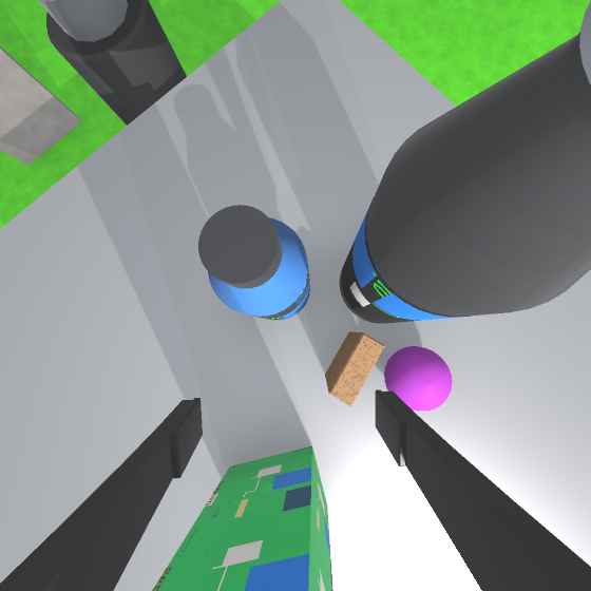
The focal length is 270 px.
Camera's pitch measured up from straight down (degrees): 8
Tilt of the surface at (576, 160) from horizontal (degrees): 65
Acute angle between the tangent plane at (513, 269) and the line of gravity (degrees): 25
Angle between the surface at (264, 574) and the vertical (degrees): 0
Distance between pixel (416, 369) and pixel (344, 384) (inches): 2
